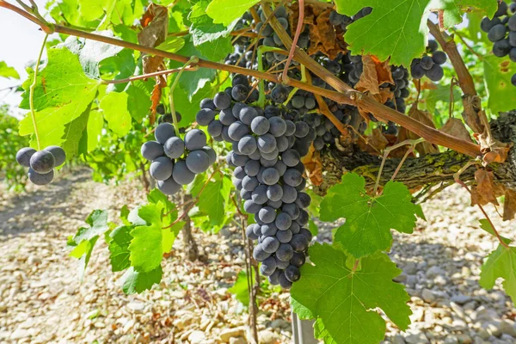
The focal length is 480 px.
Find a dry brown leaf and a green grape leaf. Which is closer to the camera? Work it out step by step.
Dry brown leaf: pixel (319, 30), depth ≈ 49.4 cm
Green grape leaf: pixel (368, 214), depth ≈ 42.7 cm
Compare the depths: 42.7 < 49.4
Closer: green grape leaf
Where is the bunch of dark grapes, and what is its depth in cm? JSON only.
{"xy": [264, 178], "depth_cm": 43.6}
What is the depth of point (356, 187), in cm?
44.1
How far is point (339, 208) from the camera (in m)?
0.435
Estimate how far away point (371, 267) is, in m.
0.462
